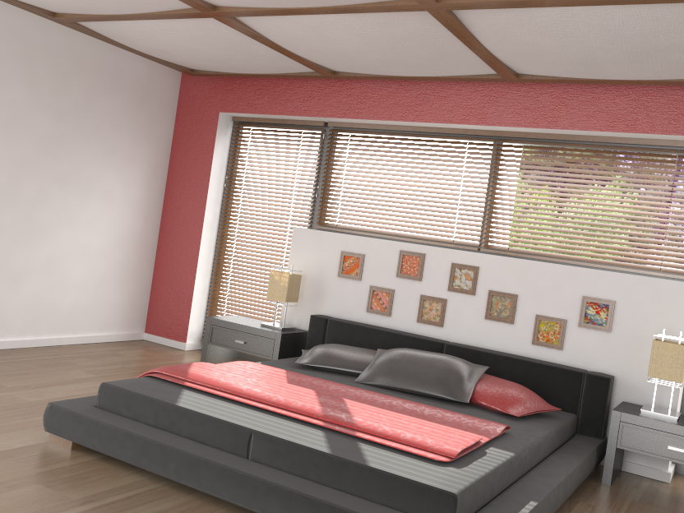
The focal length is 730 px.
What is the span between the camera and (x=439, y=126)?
214 inches

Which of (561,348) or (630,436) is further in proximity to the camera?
(561,348)

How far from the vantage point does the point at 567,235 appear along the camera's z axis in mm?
5021

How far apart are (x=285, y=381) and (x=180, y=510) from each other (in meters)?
1.21

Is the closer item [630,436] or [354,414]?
[354,414]

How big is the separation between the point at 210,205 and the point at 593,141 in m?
3.23

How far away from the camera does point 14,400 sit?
4.10 meters

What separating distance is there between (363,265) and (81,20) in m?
2.59

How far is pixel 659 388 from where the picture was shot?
443 centimetres

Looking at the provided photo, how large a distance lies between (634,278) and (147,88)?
419cm

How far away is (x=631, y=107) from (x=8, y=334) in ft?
15.3

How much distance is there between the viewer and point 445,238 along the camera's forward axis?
551cm

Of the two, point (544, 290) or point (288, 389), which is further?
point (544, 290)

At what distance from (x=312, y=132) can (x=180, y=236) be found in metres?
1.52

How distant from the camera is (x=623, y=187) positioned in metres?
4.91

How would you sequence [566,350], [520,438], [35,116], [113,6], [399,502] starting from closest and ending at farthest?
[399,502] → [520,438] → [113,6] → [566,350] → [35,116]

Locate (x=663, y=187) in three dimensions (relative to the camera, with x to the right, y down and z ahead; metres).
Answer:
(2.09, -0.45, 4.73)

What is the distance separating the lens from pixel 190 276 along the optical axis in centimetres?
640

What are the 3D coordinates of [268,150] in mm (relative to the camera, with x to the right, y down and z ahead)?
(-637, -922, 6292)

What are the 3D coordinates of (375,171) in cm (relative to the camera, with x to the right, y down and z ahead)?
(26, -68, 578)

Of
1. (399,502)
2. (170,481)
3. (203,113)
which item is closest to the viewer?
(399,502)

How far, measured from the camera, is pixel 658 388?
443 centimetres

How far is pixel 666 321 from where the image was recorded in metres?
4.43
